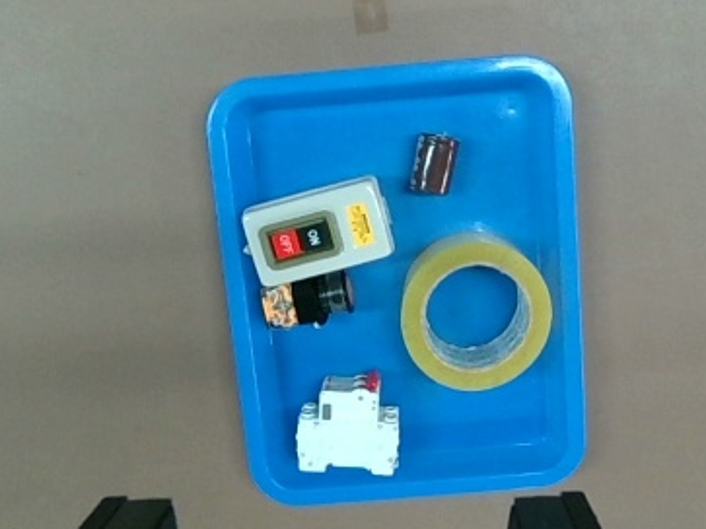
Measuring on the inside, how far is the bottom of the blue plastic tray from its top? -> 3 cm
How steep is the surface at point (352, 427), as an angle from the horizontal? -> 3 degrees
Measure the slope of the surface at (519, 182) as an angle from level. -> 1 degree
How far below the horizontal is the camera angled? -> 78 degrees
